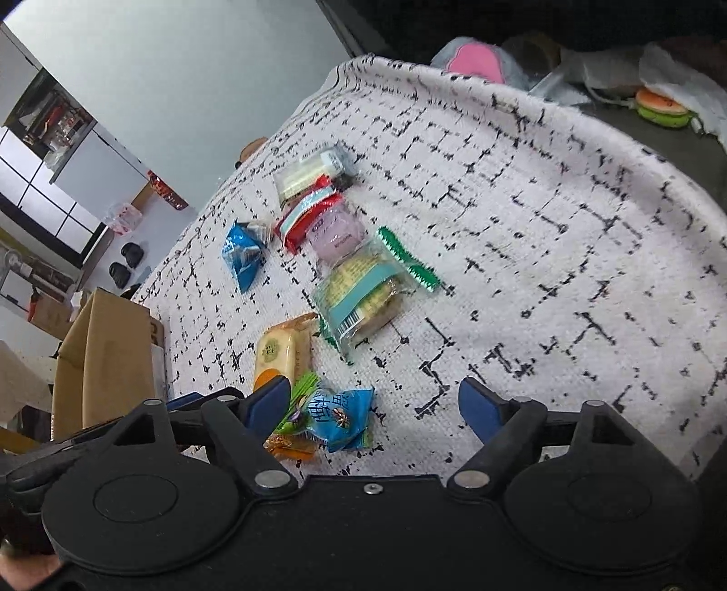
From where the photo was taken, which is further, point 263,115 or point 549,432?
point 263,115

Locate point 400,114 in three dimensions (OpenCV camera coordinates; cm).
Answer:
(2.4, -17.5, 28.7)

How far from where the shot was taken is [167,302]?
35.9 centimetres

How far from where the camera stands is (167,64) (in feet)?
2.686

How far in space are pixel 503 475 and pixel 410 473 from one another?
12.0cm

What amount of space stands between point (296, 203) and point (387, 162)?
3.40 inches

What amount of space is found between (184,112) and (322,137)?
41.63 inches

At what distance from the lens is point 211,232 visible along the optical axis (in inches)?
14.55

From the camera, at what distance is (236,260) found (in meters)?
0.278

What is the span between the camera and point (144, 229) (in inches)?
68.14

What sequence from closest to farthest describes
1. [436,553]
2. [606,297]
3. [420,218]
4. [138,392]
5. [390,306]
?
[436,553], [606,297], [390,306], [420,218], [138,392]

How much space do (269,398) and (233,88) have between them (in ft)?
4.397

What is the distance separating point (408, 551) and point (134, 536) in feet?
0.141

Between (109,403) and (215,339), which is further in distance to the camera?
(215,339)

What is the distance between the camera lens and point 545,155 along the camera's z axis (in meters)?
0.185

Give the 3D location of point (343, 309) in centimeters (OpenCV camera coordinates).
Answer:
(-1.9, 0.6, 21.0)

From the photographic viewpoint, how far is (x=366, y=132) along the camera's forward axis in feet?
0.993

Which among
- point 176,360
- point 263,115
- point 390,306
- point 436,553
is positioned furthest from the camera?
point 263,115

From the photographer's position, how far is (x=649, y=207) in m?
0.138

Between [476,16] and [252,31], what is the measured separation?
1137mm

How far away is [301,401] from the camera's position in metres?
0.190

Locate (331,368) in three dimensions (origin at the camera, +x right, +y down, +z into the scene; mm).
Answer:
(-28, 45, 217)
